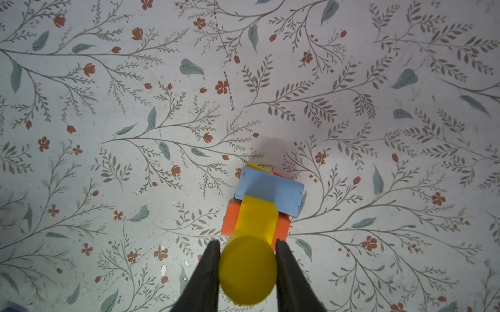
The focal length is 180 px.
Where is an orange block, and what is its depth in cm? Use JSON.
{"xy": [233, 206], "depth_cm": 16.4}
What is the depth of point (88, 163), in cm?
21.7
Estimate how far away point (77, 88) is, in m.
0.22
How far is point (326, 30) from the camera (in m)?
0.21
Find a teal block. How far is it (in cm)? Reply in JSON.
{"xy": [266, 186], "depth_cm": 16.2}
